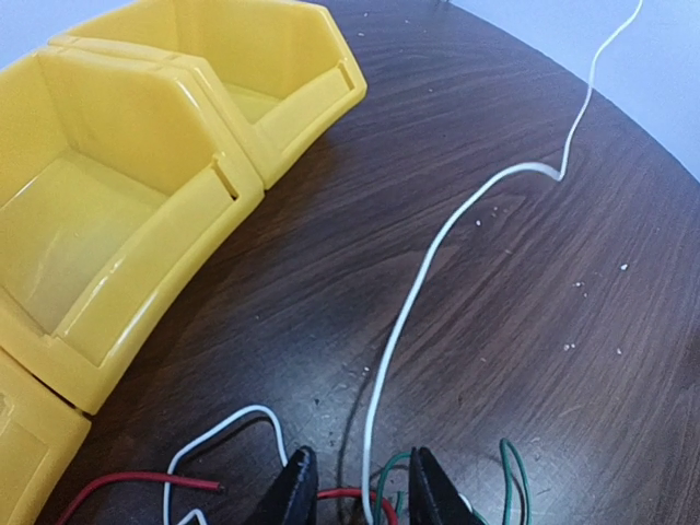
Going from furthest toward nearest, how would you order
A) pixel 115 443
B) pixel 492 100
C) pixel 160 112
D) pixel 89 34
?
pixel 492 100 > pixel 89 34 > pixel 160 112 > pixel 115 443

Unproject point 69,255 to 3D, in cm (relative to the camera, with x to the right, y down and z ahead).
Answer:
(-15.1, -0.9, 15.1)

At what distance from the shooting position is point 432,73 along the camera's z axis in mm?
328

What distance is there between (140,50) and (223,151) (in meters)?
0.071

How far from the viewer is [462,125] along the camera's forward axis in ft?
0.911

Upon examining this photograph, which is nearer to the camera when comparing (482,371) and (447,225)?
(482,371)

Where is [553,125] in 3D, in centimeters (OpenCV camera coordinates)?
(20.0, -15.3, 32.3)

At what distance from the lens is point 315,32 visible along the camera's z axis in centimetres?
20.1

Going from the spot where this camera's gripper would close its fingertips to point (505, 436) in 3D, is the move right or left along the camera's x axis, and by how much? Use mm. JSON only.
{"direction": "right", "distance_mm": 64}

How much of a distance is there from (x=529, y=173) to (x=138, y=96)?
0.264 meters

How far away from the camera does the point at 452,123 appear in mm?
276

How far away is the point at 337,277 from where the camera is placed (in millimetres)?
176

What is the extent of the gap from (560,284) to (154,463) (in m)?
0.228

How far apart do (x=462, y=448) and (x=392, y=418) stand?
3.3 centimetres

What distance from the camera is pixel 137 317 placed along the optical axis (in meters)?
0.112

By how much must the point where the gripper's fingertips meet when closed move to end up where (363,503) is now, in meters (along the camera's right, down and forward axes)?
(0.001, 0.034, 0.028)

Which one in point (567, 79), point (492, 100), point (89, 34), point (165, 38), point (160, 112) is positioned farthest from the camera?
point (567, 79)

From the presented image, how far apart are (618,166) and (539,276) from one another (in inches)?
8.95

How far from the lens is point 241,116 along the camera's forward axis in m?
0.146

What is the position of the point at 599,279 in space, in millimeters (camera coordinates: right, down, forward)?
(160, 4, 210)

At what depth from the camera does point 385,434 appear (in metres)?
0.138

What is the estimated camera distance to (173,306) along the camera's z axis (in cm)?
15.2

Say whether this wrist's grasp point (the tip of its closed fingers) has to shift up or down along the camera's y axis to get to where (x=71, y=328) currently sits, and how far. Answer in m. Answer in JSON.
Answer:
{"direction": "up", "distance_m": 0.035}

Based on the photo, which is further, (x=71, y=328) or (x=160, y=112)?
(x=160, y=112)

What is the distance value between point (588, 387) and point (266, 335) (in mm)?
166

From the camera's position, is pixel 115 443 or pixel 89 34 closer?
pixel 115 443

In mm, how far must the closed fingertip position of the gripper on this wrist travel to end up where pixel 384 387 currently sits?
58
